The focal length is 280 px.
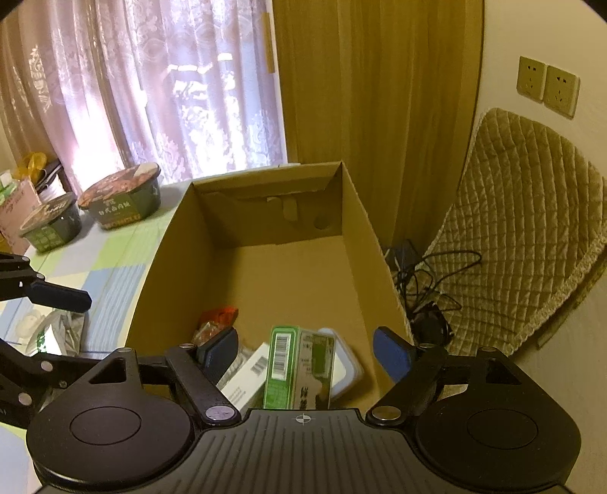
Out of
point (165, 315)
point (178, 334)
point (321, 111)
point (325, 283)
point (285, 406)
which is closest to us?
point (285, 406)

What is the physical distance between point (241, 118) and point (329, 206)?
1.172 metres

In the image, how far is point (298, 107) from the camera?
552 mm

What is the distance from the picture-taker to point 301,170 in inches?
14.05

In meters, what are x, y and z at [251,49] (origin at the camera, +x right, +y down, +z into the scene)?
(-0.247, -0.998, 1.041)

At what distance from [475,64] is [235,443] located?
0.805 metres

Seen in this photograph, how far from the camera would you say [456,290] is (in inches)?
26.26

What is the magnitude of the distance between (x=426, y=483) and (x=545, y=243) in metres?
0.538

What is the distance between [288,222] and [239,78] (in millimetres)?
1149

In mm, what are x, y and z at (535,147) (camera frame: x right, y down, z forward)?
(435, -217, 365)

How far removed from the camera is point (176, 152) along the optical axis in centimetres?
137.8

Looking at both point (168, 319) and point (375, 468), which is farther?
point (168, 319)

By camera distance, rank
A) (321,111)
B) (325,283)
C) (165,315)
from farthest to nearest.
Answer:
(321,111) > (325,283) > (165,315)

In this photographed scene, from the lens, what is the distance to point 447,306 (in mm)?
681

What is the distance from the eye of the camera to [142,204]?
507mm

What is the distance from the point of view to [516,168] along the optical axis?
16.85 inches

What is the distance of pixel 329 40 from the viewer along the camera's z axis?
0.448 metres

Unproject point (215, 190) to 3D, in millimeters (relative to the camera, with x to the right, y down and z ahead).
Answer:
(-121, -99, 366)

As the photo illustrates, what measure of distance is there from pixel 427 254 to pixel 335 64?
0.583m

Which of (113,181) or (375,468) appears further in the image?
(113,181)

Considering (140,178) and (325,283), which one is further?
(140,178)

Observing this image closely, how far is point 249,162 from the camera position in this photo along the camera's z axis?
1489 mm

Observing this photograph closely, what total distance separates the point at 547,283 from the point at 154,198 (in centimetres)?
78.5
